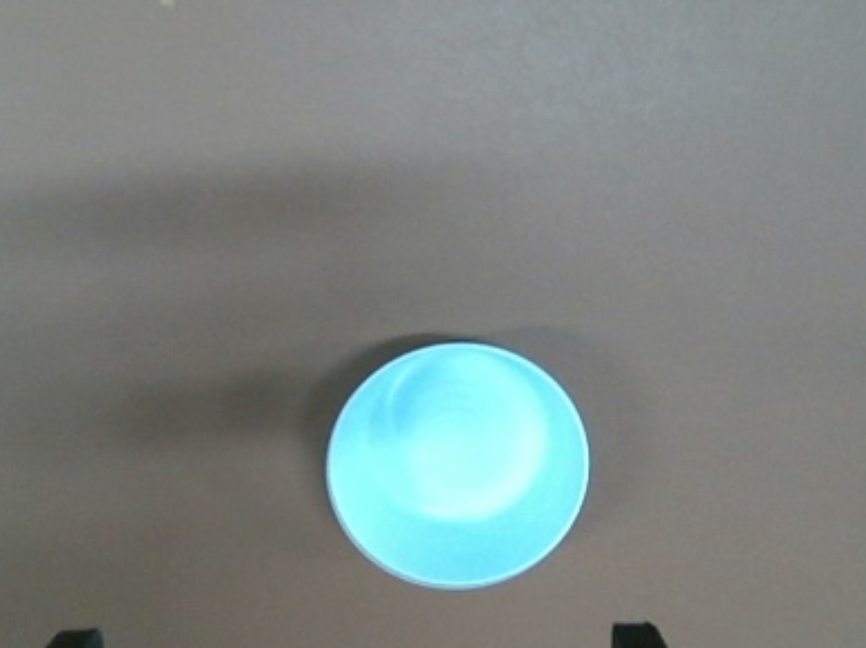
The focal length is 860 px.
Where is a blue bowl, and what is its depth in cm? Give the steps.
Position in the image: (458, 453)
Edge pixels: (368, 556), (548, 376)
Size in pixels = √((548 - 368)² + (556 - 376)²) = 255 px
True size ≈ 12.3 cm
Distance from the camera = focal length × true size / size in pixels = 860 × 12.3 / 255 = 41.5 cm
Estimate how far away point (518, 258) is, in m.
0.42
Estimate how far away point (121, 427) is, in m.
0.44
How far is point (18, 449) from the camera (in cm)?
44.4
